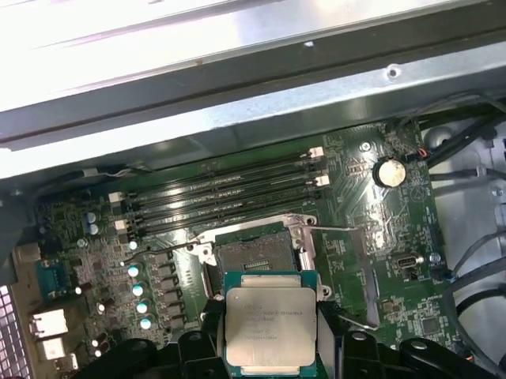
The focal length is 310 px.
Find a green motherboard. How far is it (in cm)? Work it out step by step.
Pixel: (96, 227)
Endpoints: (39, 244), (439, 235)
Size in the image = sqrt((439 - 39)**2 + (244 - 235)**2) = 400 px
Real size ~ 29.8 cm
Distance from the camera = focal length * real size / size in the image = 310 * 29.8 / 400 = 23.1 cm
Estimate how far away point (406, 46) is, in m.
0.09
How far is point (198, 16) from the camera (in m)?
0.26
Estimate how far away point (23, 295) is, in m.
0.22
